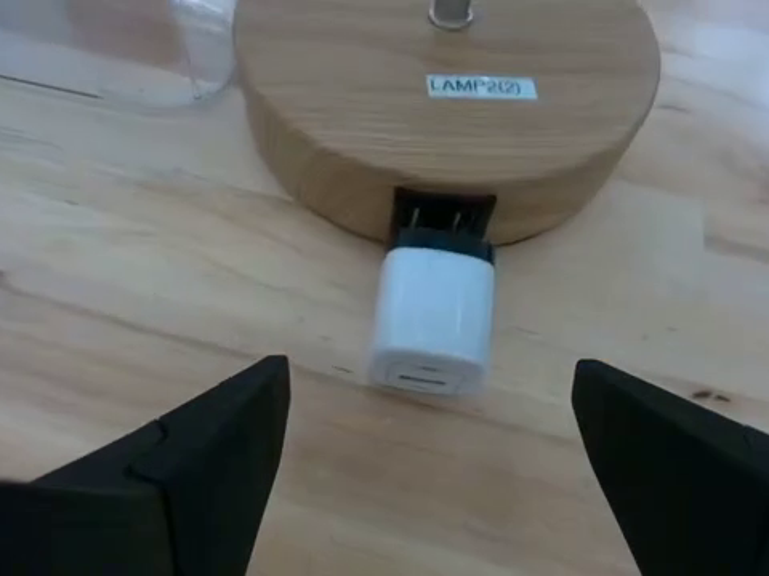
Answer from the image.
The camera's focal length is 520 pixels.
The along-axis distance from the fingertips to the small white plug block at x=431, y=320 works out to 1.9 cm.
